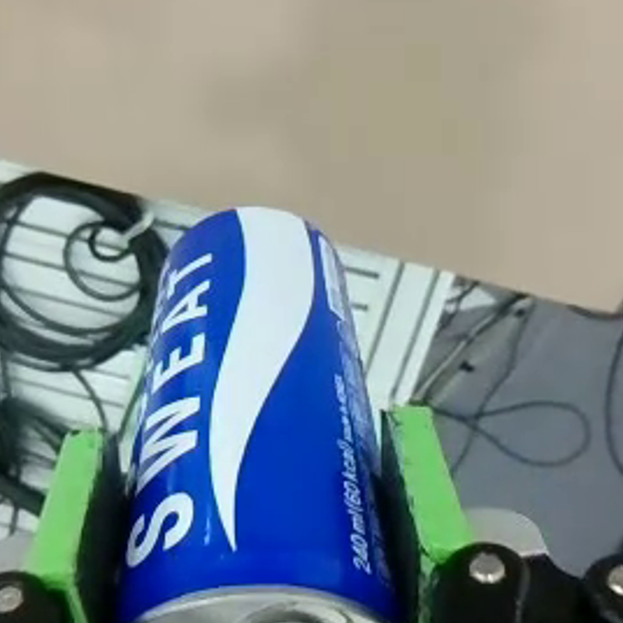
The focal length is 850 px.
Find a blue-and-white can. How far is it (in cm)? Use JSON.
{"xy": [259, 600], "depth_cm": 10.7}
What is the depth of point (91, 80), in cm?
47.8
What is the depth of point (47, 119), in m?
0.487
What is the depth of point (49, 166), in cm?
49.9
